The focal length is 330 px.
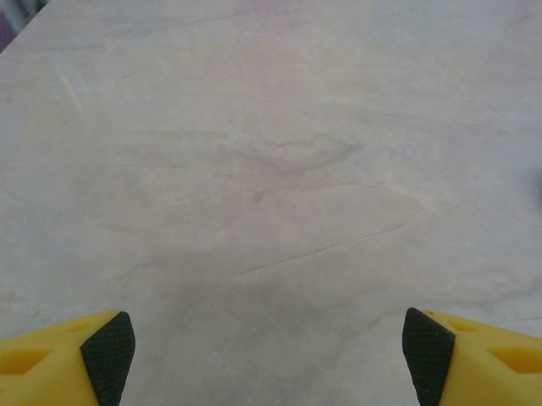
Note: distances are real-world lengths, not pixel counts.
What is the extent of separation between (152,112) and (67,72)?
0.350 ft

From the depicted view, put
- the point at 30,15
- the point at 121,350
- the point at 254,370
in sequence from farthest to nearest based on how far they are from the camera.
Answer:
the point at 30,15 → the point at 254,370 → the point at 121,350

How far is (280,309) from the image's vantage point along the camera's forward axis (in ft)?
0.551

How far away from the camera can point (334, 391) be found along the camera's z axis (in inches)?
5.76

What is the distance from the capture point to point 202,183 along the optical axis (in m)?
0.217

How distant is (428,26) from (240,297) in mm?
334

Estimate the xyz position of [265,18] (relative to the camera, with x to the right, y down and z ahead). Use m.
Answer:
(-0.001, -0.198, 0.350)

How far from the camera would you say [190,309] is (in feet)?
0.553

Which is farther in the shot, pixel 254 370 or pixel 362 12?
pixel 362 12

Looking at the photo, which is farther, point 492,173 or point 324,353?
point 492,173

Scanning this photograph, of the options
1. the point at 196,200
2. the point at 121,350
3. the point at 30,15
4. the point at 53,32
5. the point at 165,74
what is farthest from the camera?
the point at 30,15

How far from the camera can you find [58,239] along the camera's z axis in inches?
7.60

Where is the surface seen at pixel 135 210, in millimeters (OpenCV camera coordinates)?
(-81, 4, 205)

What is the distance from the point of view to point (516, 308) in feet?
0.547

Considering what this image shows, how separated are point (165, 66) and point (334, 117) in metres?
0.161

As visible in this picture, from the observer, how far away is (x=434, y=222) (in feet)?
0.648

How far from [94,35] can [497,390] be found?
1.326 feet

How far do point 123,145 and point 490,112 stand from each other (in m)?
0.279

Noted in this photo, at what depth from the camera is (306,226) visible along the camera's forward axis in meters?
0.197

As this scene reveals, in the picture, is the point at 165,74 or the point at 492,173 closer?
the point at 492,173

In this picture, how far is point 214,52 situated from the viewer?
311 millimetres

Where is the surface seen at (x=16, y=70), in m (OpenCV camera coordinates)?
(-0.225, -0.121, 0.297)

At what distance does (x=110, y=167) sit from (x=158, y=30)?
0.187 m
